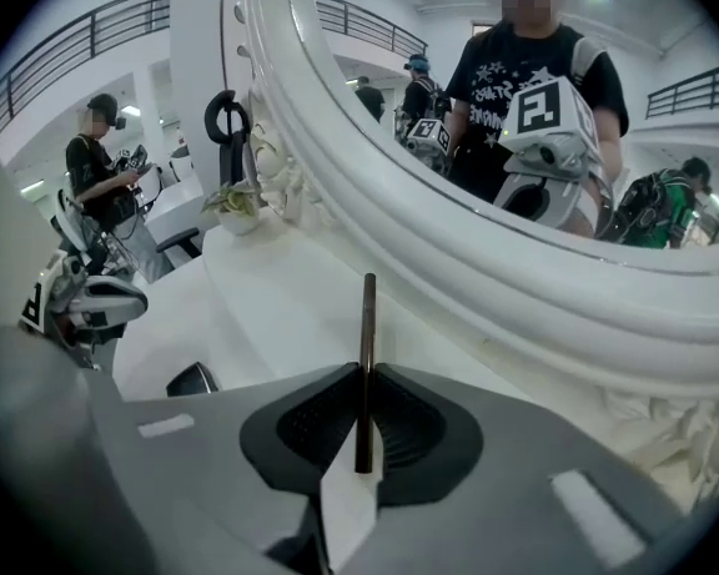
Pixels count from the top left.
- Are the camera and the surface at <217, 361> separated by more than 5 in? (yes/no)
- Yes.
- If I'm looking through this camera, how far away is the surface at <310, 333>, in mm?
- 154 mm, roughly.
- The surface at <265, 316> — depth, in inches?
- Roughly 6.5 in from the viewpoint.
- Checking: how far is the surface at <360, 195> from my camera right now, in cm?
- That's 10.7 cm.
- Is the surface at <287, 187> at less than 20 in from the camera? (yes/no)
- Yes.
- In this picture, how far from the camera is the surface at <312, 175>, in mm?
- Roughly 136 mm from the viewpoint.
